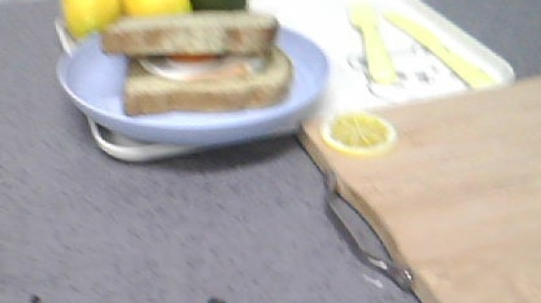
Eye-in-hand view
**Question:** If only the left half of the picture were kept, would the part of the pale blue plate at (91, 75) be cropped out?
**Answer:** no

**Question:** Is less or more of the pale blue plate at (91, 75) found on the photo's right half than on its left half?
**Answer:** less

